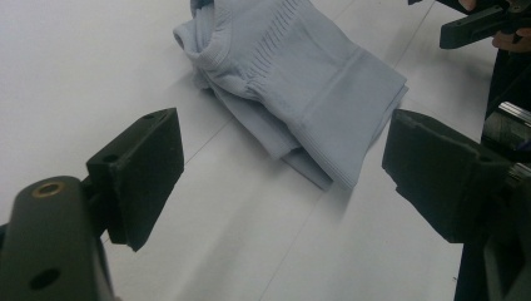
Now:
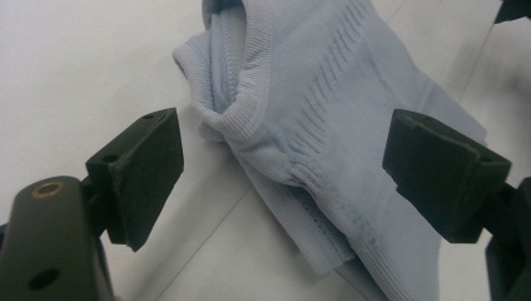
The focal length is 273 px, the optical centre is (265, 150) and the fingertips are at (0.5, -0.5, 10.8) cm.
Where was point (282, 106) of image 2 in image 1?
[240, 52]
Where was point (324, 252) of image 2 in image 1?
[276, 141]
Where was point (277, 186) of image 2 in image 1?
[244, 107]
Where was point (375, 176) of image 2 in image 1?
[308, 95]
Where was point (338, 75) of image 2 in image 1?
[281, 38]
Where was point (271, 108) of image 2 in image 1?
[232, 51]
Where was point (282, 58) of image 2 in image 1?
[239, 26]
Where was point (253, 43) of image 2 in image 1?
[219, 16]
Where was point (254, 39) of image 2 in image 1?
[220, 14]
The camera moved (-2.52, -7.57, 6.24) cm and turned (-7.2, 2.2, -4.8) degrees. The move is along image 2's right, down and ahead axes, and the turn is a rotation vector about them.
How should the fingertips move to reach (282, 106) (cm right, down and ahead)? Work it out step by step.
In image 1: (240, 52)
Lens distortion: small
Without the rotation = (240, 52) rotated by (7.2, -2.2, 4.8) degrees = (238, 8)
Parallax in y = 8 − 106 = -98 px
Pixels from centre = 8 − 150 = -142 px
Depth = (focal length × move down − pixels from centre × move ahead) ÷ parallax = (273 × (-7.57) − (-142) × 6.24) ÷ (-98) = (-2066.61 − (-886.08)) ÷ (-98) = -1180.53 ÷ (-98) = 12.0 cm
Right of the camera = (x − centre x) × depth ÷ focal length = (282 − 265) × 12.0 ÷ 273 = 0.7 cm
Down from the camera = (y − centre y) × depth ÷ focal length = (106 − 150) × 12.0 ÷ 273 = -1.9 cm
From the fingertips = (right, down, depth) − fingertips = (0.7, -1.9, 12.0) − (0.5, -0.5, 10.8) = (0.2, -1.4, 1.2) cm
Between the fingers? no
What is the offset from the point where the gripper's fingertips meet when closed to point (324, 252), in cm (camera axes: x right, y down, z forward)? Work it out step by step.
In image 1: (276, 141)
Lens distortion: small
Without the rotation = (276, 141) rotated by (7.2, -2.2, 4.8) degrees = (268, 107)
Parallax in y = 107 − 252 = -145 px
Pixels from centre = 107 − 150 = -43 px
Depth = (focal length × move down − pixels from centre × move ahead) ÷ parallax = (273 × (-7.57) − (-43) × 6.24) ÷ (-145) = (-2066.61 − (-268.32)) ÷ (-145) = -1798.29 ÷ (-145) = 12.4 cm
Right of the camera = (x − centre x) × depth ÷ focal length = (324 − 265) × 12.4 ÷ 273 = 2.7 cm
Down from the camera = (y − centre y) × depth ÷ focal length = (252 − 150) × 12.4 ÷ 273 = 4.6 cm
From the fingertips = (right, down, depth) − fingertips = (2.7, 4.6, 12.4) − (0.5, -0.5, 10.8) = (2.2, 5.1, 1.6) cm
Between the fingers? no
